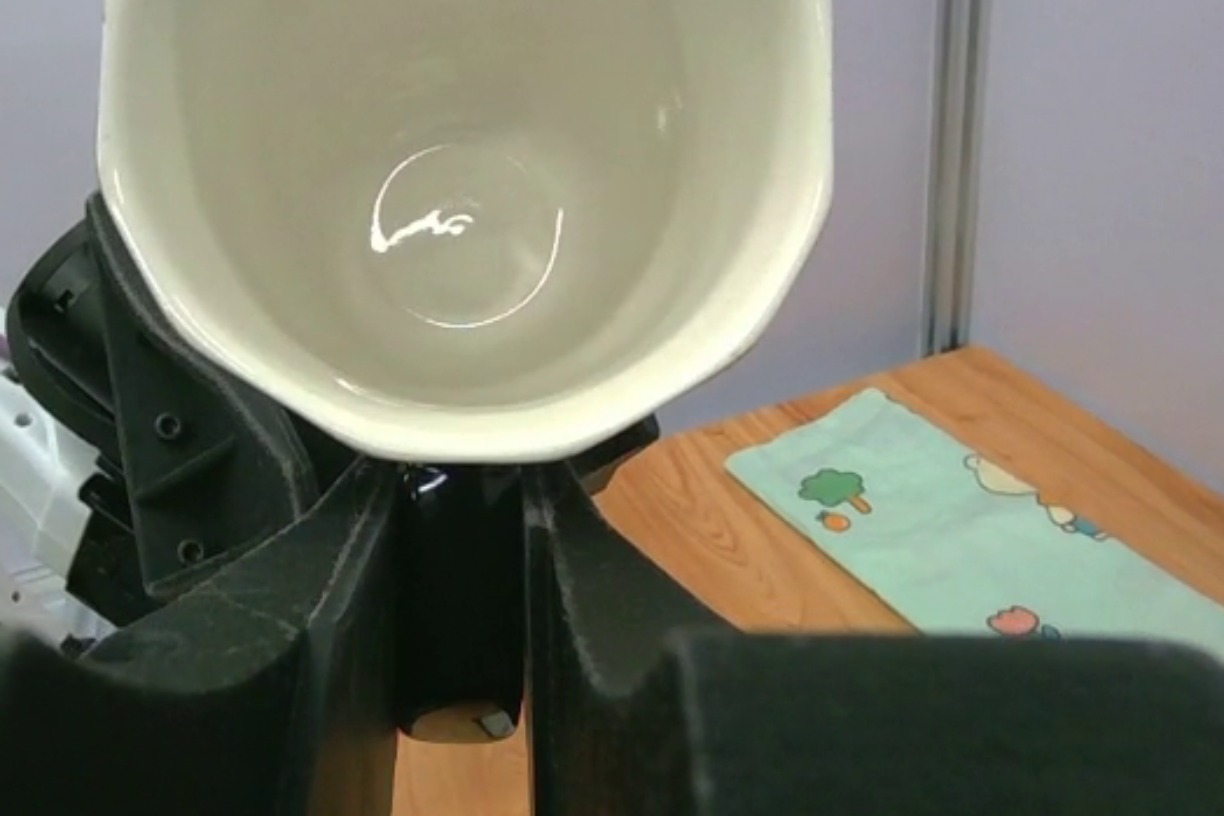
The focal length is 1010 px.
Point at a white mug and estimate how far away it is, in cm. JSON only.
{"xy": [463, 113], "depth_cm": 14.3}
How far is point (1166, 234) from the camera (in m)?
0.71
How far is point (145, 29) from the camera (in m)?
0.11
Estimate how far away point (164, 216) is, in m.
0.11
